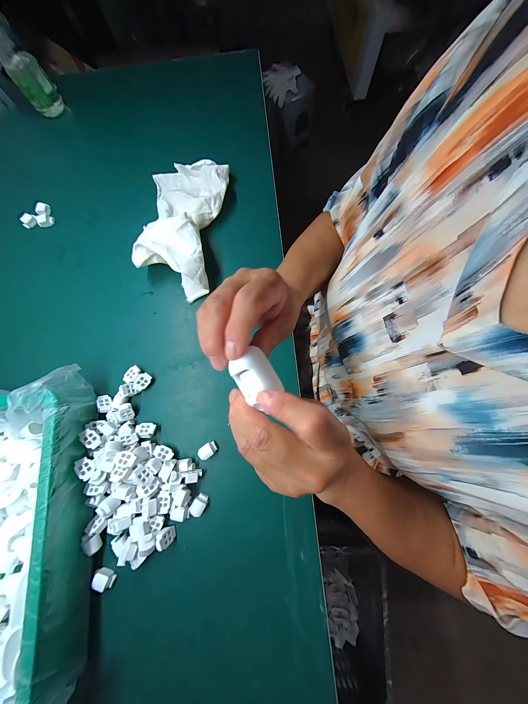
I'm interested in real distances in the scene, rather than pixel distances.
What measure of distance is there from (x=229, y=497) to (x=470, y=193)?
0.395 meters

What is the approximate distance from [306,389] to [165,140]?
74.5 cm

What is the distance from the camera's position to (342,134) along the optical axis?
1390 millimetres

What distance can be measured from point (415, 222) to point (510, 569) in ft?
0.901

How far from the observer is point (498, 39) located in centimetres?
13.4

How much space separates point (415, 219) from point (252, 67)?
65.7cm

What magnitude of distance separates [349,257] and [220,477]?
329mm

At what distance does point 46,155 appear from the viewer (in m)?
0.456

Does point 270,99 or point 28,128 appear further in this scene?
point 270,99

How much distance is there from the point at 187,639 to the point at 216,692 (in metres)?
0.060

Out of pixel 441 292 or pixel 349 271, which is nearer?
pixel 441 292

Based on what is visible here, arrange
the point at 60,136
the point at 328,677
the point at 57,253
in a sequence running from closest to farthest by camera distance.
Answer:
the point at 328,677 < the point at 57,253 < the point at 60,136

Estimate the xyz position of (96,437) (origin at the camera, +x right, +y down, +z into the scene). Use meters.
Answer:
(-0.228, 0.117, 0.309)

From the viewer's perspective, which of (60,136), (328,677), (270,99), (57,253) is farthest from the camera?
(270,99)

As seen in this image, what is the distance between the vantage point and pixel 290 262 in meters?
0.267

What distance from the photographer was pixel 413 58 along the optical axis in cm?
123.0

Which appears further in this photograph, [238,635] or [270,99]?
[270,99]

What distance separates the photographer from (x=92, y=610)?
28.8cm

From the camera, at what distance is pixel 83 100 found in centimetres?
48.7

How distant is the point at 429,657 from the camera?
0.881 metres

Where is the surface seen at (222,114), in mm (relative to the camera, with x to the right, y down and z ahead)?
(-111, -635, 606)

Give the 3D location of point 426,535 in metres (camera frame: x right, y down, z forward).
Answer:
(0.152, 0.171, 0.211)

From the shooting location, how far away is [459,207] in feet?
0.497
